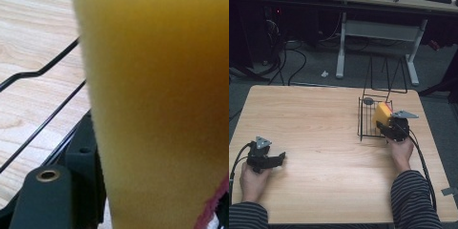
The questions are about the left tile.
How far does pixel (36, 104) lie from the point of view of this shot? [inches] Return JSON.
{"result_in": 8.5}
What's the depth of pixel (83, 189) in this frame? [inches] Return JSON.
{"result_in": 3.0}
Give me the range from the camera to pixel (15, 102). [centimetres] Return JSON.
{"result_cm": 21.8}
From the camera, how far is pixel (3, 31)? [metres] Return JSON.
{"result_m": 0.290}
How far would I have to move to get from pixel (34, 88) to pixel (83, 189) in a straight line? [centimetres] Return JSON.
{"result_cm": 16.7}
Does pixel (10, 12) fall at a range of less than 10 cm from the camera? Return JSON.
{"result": false}
